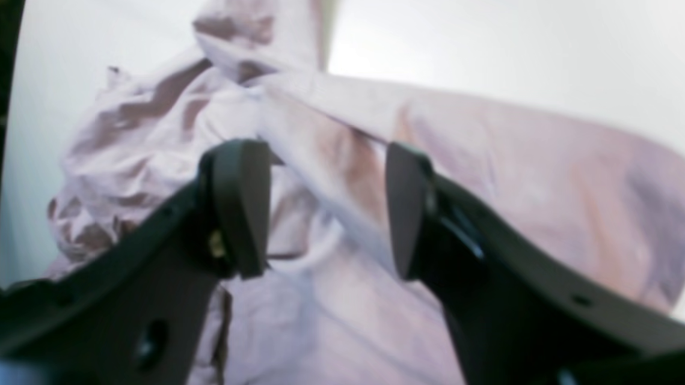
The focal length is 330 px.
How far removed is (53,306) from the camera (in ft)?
0.165

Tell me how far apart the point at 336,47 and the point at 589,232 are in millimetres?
204

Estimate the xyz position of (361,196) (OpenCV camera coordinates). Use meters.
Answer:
(0.012, 0.003, 0.226)

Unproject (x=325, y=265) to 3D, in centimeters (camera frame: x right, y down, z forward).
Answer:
(-1.4, 5.5, 25.0)

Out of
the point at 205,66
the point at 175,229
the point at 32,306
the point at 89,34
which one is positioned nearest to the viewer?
the point at 32,306

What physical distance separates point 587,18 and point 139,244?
23.2cm

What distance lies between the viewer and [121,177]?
1.031 feet

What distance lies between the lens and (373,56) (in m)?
0.239

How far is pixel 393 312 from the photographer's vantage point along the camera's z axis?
0.748ft

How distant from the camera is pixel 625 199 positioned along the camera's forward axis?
0.171 m

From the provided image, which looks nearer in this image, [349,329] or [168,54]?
[349,329]

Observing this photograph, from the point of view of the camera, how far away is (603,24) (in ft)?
0.580

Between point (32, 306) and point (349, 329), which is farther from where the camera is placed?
point (349, 329)

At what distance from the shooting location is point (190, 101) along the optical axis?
30.2 centimetres

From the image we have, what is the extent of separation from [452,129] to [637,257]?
0.112m

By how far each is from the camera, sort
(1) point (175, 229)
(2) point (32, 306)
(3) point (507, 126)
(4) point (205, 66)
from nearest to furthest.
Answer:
(2) point (32, 306)
(1) point (175, 229)
(3) point (507, 126)
(4) point (205, 66)

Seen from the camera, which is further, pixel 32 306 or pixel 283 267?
pixel 283 267

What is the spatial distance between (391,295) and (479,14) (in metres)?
0.190

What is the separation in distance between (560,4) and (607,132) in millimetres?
76

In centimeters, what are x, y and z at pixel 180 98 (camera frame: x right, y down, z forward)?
(-15.4, -9.0, 30.4)

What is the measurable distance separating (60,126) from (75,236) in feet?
0.779

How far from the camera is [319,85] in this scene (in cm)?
24.6

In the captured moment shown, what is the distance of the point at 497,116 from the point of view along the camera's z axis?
20.0 cm
